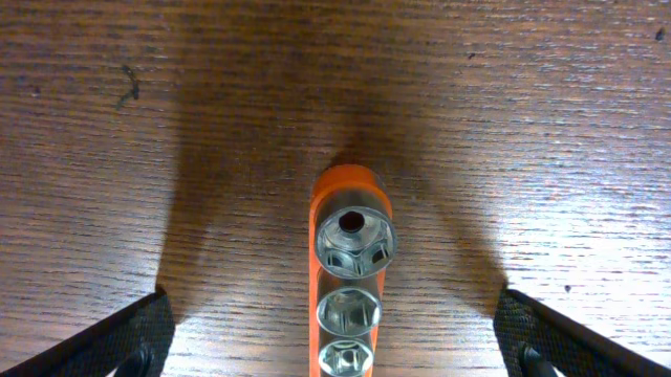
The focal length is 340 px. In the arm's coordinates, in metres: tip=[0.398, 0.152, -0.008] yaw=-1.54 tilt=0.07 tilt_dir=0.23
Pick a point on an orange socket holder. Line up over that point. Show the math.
Orange socket holder: at (346, 177)
Where the gripper would land: (332, 309)
Offset right in the picture ~ 0.003 m
Offset up in the picture ~ 0.042 m
Picture right, in the arm's axes = (cos(yaw), sin(yaw)) = (cos(-1.54), sin(-1.54)) = (0.031, -1.000)
Picture up, in the arm's axes = (-sin(yaw), cos(yaw)) = (1.000, 0.031)
Move = offset right * picture right + offset up * picture up = 0.003 * (0.031, -1.000) + 0.042 * (1.000, 0.031) = (0.042, -0.002) m
New position = tip + move = (0.398, 0.152) + (0.042, -0.002) = (0.440, 0.150) m
Length of the move = sqrt(0.042**2 + (-0.002)**2) = 0.042 m
Lined up already (within 0.02 m)? 0.042 >= 0.02, so no
